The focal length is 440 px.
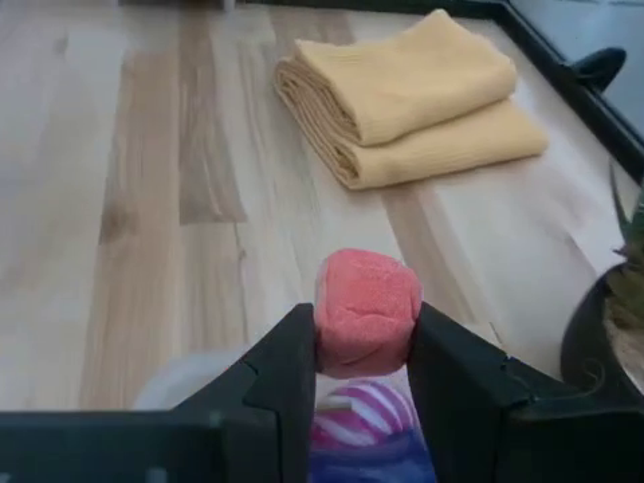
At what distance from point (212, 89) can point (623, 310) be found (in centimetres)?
31.0

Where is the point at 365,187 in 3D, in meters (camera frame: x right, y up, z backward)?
(0.029, 0.036, -0.293)

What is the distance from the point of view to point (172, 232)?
0.254 metres

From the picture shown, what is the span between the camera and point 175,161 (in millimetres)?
291

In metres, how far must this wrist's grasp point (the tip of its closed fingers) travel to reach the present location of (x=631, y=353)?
0.145

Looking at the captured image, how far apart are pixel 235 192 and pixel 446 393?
0.227 metres

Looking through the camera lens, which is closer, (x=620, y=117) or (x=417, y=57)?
(x=417, y=57)

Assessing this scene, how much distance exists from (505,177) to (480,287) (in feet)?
0.375

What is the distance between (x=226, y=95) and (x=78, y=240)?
6.55 inches

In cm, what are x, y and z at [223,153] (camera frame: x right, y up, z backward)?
(-6.9, 6.1, -30.3)

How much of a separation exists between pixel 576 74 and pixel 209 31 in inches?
13.85

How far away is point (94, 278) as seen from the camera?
0.228 metres

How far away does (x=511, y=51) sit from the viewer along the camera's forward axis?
47.7cm

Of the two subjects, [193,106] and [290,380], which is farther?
[193,106]

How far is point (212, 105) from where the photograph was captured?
0.335 m

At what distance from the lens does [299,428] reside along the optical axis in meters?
0.076

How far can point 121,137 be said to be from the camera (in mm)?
297

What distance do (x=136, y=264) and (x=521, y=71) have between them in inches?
16.57

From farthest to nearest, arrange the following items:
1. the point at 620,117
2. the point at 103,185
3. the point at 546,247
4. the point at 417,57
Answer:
the point at 620,117
the point at 417,57
the point at 546,247
the point at 103,185

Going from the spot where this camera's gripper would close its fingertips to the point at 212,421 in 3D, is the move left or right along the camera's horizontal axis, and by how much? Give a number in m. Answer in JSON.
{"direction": "left", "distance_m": 0.018}

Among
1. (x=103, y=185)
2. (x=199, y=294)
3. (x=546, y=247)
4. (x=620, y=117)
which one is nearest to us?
(x=199, y=294)

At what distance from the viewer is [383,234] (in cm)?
28.1

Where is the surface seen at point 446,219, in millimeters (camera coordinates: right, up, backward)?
(85, 15, -299)

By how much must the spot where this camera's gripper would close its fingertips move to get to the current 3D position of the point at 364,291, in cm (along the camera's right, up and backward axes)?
(-0.1, 0.9, 1.5)

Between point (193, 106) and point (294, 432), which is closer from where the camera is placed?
point (294, 432)

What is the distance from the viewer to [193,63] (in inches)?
14.39

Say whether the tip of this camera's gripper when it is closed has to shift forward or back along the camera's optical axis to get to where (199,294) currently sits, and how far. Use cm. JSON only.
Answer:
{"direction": "forward", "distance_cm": 12.4}
